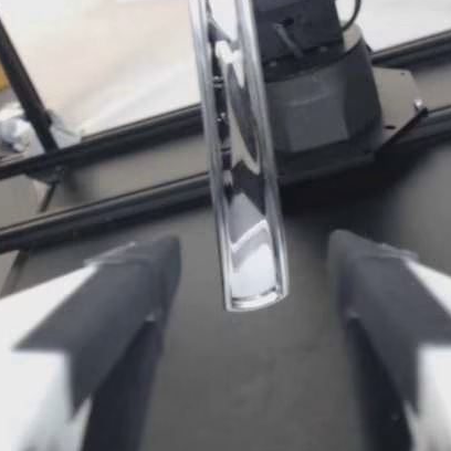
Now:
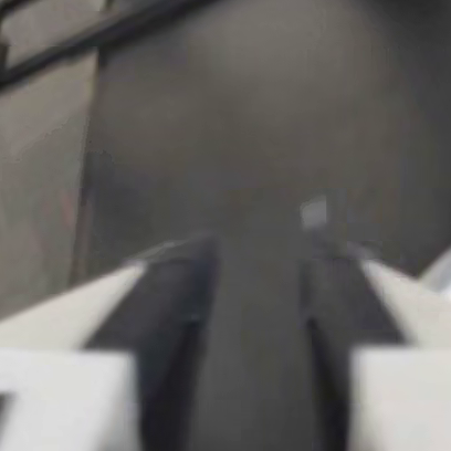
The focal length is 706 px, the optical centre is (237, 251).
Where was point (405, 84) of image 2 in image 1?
[325, 347]
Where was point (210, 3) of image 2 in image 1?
[144, 224]
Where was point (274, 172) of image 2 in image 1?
[170, 420]
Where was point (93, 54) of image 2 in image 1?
[14, 251]
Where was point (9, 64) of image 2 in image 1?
out of view
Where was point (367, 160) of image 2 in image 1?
[273, 426]
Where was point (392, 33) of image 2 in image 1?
[320, 291]
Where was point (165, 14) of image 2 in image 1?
[97, 226]
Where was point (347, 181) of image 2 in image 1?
[248, 447]
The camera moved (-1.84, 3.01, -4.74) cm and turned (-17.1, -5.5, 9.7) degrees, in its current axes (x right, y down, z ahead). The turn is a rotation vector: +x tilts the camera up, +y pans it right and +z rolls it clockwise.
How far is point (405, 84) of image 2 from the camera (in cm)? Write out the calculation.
In image 1: (325, 347)
Lens distortion: small
With the camera's turn undone = (325, 347) rotated by (17.1, 5.5, -9.7) degrees = (393, 113)
Shift in y = 113 - 84 = 29 px
Pixels from centre = 113 - 251 = -138 px
Depth = (focal length * move down - pixels from centre * move ahead) / shift = (706 * 3.01 - (-138) * (-4.74)) / 29 = (2125.06 - 654.12) / 29 = 1470.94 / 29 = 50.7 cm
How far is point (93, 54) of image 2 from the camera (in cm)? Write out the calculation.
In image 1: (14, 251)
Lens distortion: small
With the camera's turn undone = (14, 251) rotated by (17.1, 5.5, -9.7) degrees = (65, 71)
Shift in x = 65 - 93 = -28 px
Pixels from centre = 65 - 237 = -172 px
Depth = (focal length * move right - pixels from centre * move ahead) / shift = (706 * (-1.84) - (-172) * (-4.74)) / (-28) = (-1299.04 - 815.28) / (-28) = -2114.32 / (-28) = 75.5 cm
